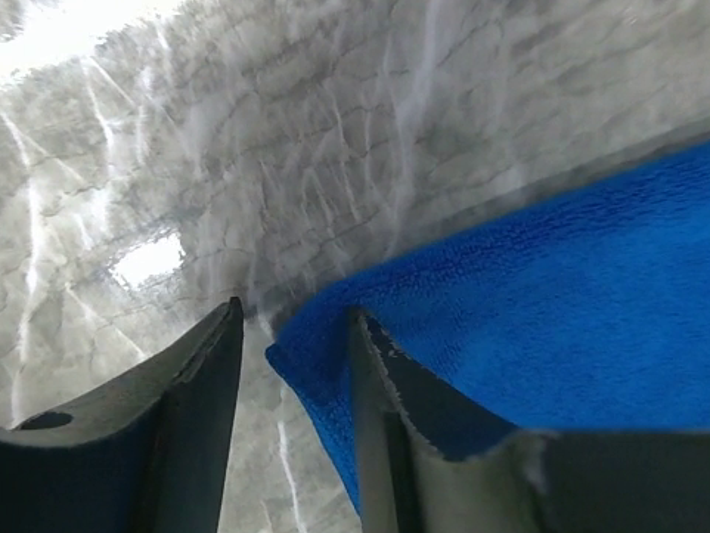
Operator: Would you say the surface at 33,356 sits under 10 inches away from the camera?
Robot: Yes.
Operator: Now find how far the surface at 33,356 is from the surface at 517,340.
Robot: ~5.2 inches.
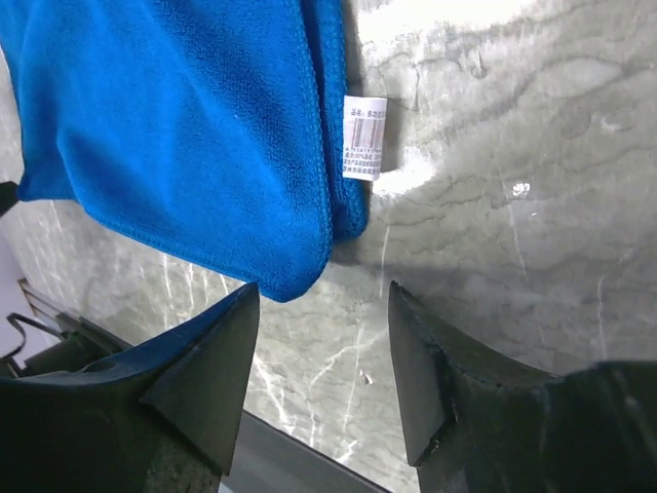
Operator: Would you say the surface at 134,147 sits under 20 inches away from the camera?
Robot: Yes.
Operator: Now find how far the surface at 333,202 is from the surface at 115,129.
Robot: ~6.4 inches.
